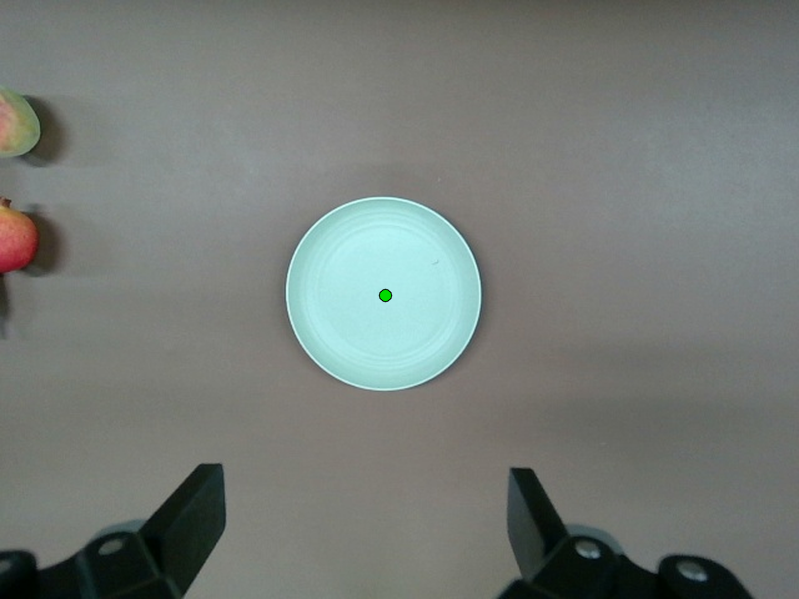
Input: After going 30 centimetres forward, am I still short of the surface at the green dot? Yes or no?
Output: yes
